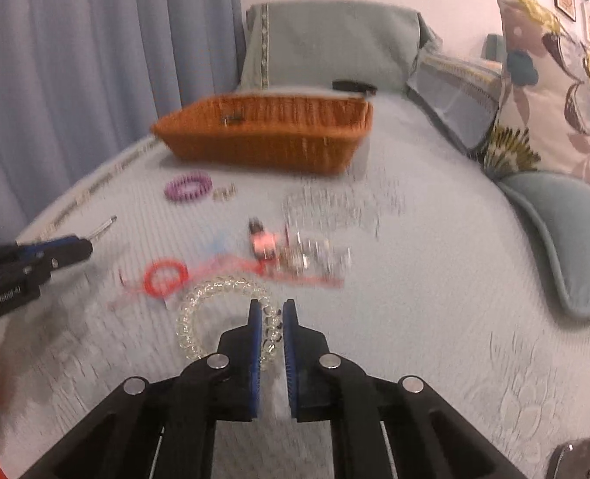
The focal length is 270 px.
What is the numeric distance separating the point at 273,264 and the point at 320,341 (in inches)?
4.43

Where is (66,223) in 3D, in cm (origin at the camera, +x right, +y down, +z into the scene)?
(-30.7, -2.4, 26.6)

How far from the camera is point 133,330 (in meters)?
0.157

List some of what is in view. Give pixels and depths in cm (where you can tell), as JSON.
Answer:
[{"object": "clear coiled hair tie", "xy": [215, 316]}, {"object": "floral cushion", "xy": [557, 106]}, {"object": "pink clip", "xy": [263, 240], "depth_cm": 20.7}, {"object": "grey-green pillow", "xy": [330, 43], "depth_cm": 92.7}]

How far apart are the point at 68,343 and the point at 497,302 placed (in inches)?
13.69

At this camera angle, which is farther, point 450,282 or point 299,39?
point 299,39

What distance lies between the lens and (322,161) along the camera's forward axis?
285 mm

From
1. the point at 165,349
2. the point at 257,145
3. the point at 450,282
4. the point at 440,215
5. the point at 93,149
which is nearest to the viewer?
the point at 165,349

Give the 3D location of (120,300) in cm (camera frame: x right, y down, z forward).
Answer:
(-13.6, 4.8, 17.5)

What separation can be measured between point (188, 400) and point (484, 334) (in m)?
0.196

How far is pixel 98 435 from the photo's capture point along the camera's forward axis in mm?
40

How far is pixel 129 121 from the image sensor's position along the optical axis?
24.18 inches

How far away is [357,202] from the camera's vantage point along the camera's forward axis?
0.266 m

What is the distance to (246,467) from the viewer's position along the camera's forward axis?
3.90 inches

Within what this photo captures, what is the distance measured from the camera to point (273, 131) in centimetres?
25.9

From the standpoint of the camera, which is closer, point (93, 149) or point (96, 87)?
point (96, 87)

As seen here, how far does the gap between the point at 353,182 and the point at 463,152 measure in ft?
1.097

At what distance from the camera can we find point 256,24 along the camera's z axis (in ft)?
3.076
